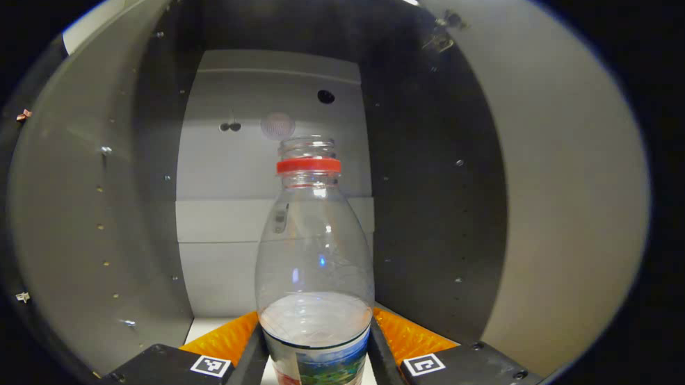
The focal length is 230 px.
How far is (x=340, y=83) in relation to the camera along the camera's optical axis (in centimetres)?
45.9

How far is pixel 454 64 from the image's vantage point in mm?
224

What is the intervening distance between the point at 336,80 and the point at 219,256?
0.475 m

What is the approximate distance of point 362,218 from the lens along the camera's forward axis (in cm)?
43.0

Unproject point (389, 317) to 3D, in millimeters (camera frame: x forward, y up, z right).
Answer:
(115, -86, 32)

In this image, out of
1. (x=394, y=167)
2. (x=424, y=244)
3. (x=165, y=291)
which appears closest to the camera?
(x=165, y=291)

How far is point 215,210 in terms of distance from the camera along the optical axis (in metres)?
0.309

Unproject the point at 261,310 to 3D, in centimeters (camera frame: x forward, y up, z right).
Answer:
(9.1, -6.7, -3.9)

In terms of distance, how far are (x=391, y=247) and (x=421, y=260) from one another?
80 mm

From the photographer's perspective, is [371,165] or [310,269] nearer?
[310,269]

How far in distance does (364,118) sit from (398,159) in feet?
0.535

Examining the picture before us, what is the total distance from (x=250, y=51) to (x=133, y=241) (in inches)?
19.11

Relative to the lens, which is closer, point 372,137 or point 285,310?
point 285,310

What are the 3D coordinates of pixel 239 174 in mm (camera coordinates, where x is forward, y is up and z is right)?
(341, 37, -170)

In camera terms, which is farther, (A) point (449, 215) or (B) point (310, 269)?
(A) point (449, 215)

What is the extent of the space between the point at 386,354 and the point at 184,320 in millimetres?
330

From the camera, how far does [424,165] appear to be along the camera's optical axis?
0.311 m

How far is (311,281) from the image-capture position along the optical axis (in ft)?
0.290

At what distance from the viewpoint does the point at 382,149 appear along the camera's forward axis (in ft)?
1.345

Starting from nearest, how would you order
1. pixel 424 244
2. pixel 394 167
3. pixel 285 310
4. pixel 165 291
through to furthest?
pixel 285 310 → pixel 165 291 → pixel 424 244 → pixel 394 167

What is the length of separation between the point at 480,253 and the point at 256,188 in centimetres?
34.5

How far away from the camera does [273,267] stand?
0.302 ft

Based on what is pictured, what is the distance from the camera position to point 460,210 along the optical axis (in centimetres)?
25.1
